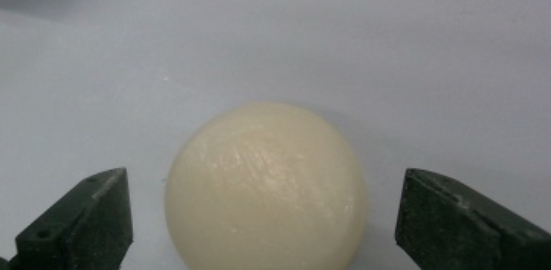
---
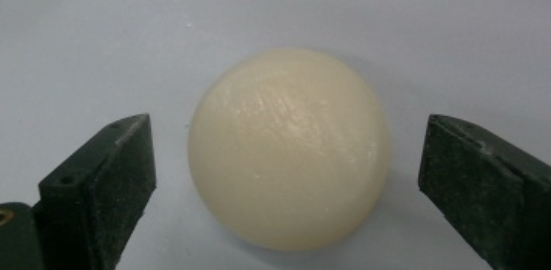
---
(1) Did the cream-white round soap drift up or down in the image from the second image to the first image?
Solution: down
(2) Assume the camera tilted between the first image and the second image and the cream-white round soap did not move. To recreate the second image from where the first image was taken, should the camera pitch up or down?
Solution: down
